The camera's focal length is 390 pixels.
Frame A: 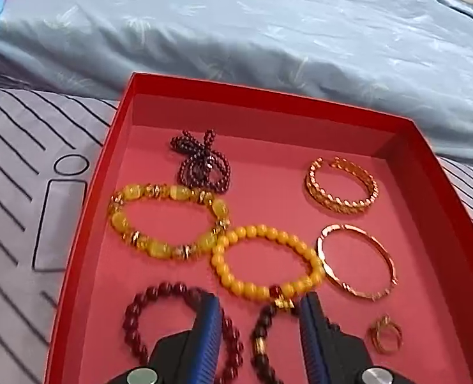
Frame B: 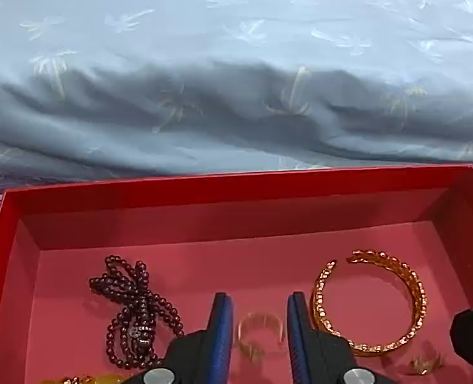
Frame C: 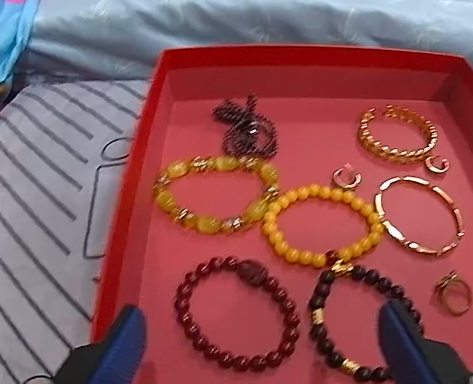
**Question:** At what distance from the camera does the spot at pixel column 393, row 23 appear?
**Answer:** 35.5 centimetres

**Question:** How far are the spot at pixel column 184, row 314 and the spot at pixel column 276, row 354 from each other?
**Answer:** 5.0 centimetres

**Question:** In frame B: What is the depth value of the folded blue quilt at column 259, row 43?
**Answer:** 28.1 centimetres

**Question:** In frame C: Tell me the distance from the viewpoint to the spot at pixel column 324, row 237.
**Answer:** 22.1 centimetres

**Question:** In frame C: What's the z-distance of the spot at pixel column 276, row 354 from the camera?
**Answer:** 17.1 centimetres

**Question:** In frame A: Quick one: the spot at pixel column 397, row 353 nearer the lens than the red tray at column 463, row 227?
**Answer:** yes

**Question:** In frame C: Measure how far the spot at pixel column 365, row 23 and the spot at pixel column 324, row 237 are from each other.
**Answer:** 25.5 centimetres

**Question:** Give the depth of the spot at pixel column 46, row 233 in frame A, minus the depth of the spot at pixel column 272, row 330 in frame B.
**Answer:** 5.0 centimetres

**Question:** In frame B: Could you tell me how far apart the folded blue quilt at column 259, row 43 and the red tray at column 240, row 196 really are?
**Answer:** 15.3 centimetres

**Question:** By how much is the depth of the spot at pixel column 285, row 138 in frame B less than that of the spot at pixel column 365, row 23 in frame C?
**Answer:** 6.2 centimetres

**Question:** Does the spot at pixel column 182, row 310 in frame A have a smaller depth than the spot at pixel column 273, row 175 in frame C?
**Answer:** yes

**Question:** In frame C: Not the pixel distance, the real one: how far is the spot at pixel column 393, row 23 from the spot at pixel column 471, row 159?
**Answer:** 18.1 centimetres

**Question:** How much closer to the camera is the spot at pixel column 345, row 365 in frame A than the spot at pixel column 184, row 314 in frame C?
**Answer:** 10.5 centimetres

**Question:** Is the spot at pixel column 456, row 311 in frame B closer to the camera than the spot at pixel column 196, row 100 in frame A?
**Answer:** yes

